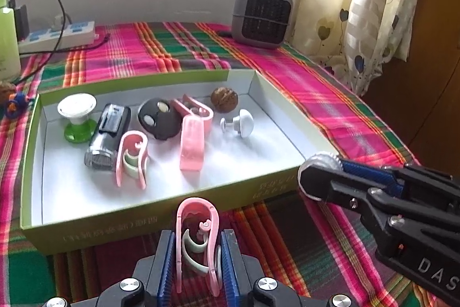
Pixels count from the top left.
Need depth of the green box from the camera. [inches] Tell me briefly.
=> Around 5 inches.
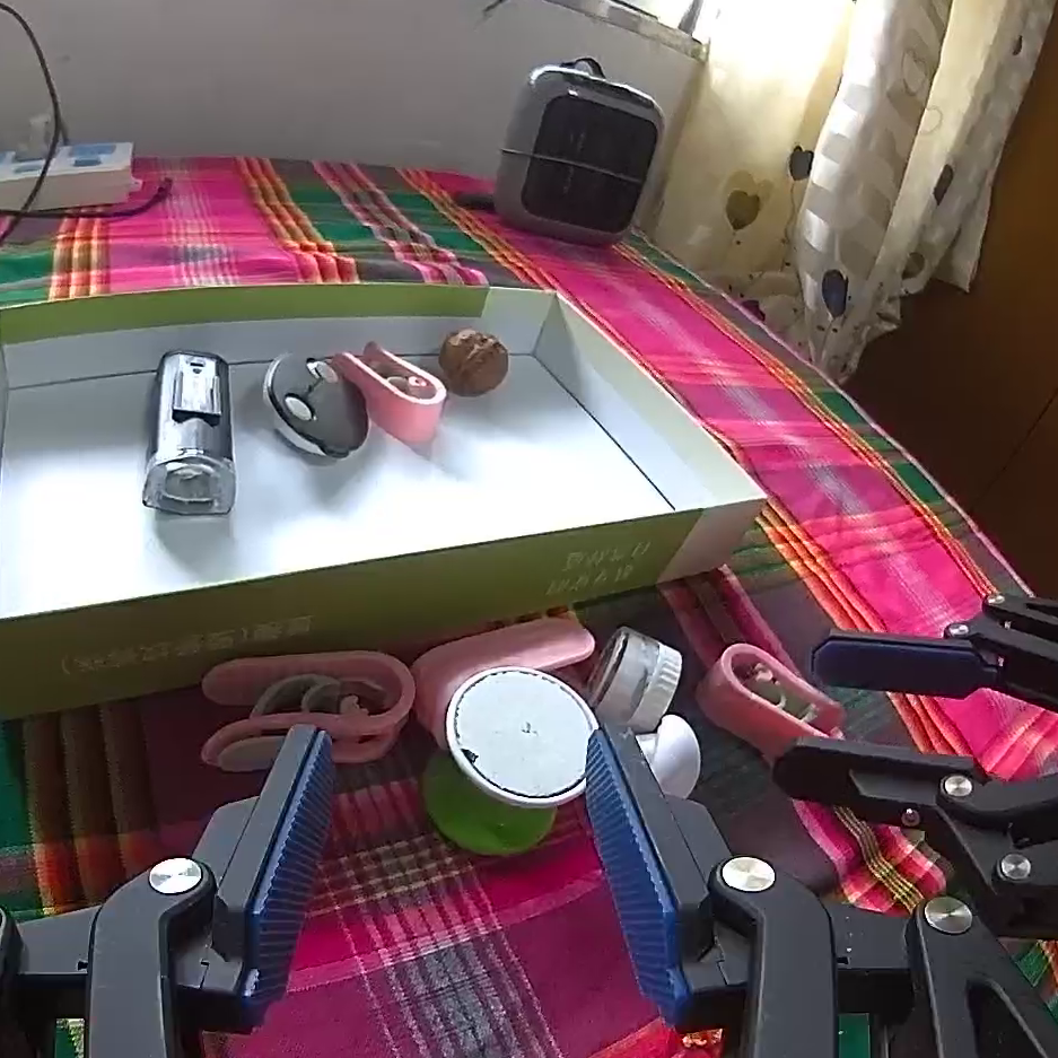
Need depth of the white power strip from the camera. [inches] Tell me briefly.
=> Around 13 inches.
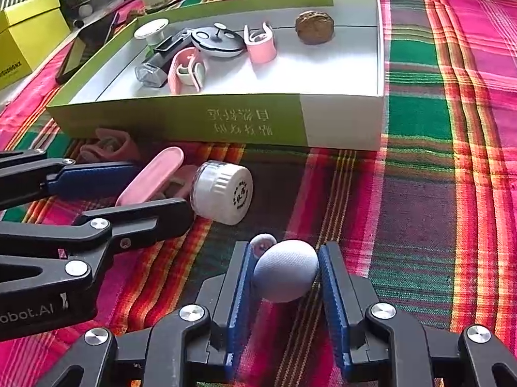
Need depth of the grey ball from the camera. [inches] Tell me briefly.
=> Around 4 inches.
